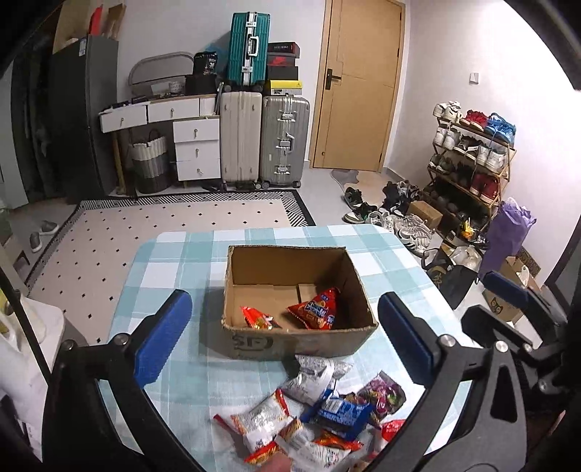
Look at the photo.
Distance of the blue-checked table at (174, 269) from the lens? It's about 50.8 centimetres away.
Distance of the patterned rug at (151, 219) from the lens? It's about 156.4 centimetres away.
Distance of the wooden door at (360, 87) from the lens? It's about 207.1 centimetres away.
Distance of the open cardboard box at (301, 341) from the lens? It's about 30.2 centimetres away.
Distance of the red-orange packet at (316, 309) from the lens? It's about 38.5 centimetres away.
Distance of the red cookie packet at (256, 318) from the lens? It's about 35.0 centimetres away.
